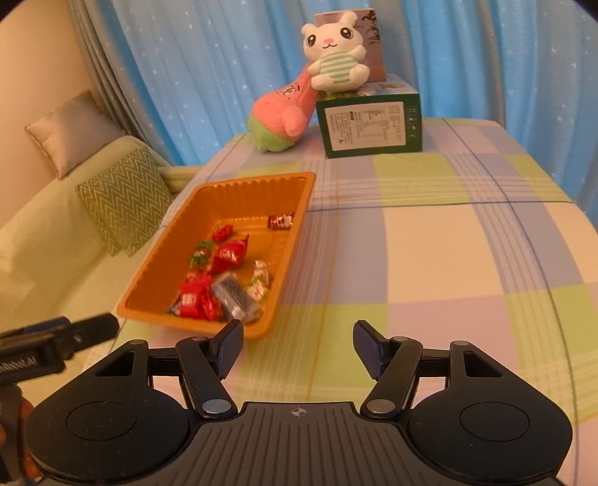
**Report the depth value at point (242, 91). No need to be exact. Don't use digits.**
nine hundred twelve millimetres

**Estimate the camera's range to point (224, 307). No need to be exact. Don't use digits.**
three hundred twenty-one millimetres

**depth of point (426, 64)
No need to be exact. Don't use digits.**
six hundred thirteen millimetres

**Is the distance from the camera to point (295, 181) smaller than the distance from the camera to point (365, 261)? True or false?**
false

**Checking: how far is point (341, 118) from my camera right now? No need to be exact. Don't use digits.**
four hundred ninety-four millimetres

**What's the spatial distance between point (316, 182) and point (224, 307)? No need to be exact. Don't use digits.**
two hundred ninety-nine millimetres

**I'd like the distance from the camera to point (316, 182). No need to be exact. Don't use digits.**
five hundred seven millimetres

